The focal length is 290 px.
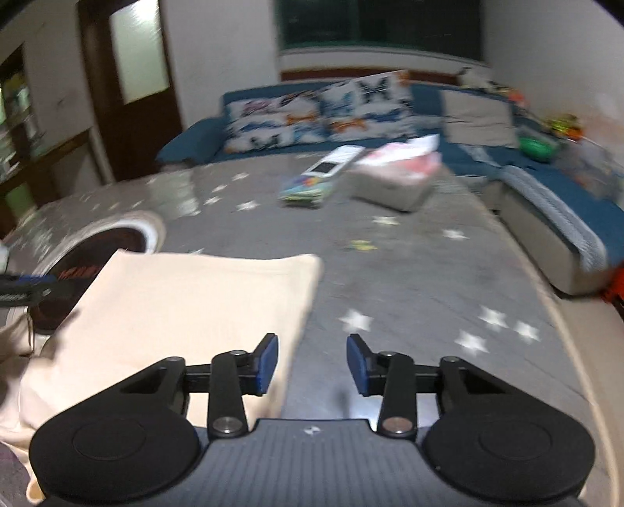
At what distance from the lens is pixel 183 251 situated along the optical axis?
1.111ft

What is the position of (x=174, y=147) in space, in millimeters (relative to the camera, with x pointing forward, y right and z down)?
(1293, -718, -642)

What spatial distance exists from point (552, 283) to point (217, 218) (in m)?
1.46

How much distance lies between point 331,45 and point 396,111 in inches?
45.79

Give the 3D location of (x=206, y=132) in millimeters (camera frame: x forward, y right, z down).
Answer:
(1450, -607, -788)

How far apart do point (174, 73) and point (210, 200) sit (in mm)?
2004

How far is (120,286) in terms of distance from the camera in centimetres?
29.1

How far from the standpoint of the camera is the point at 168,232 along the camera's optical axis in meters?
0.38

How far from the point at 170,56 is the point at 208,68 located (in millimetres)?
350

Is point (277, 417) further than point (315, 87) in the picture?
No

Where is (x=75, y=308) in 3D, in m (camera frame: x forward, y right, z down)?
(0.268, -0.295, 0.047)

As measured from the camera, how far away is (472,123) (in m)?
1.65

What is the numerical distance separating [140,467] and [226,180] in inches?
20.32

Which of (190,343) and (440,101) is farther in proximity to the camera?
(440,101)

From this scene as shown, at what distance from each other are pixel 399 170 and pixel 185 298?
0.29 meters

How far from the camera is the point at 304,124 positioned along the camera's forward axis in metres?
1.67

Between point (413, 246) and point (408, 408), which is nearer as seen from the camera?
point (408, 408)

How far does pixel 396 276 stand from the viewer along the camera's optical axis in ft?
0.91

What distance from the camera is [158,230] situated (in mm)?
388

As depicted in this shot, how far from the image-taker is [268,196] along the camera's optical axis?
1.407ft

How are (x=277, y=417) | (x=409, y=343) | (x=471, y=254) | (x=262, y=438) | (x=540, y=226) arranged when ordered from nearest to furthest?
(x=262, y=438) → (x=277, y=417) → (x=409, y=343) → (x=471, y=254) → (x=540, y=226)

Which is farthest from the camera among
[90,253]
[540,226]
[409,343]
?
[540,226]

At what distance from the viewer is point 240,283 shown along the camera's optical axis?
27.6 cm
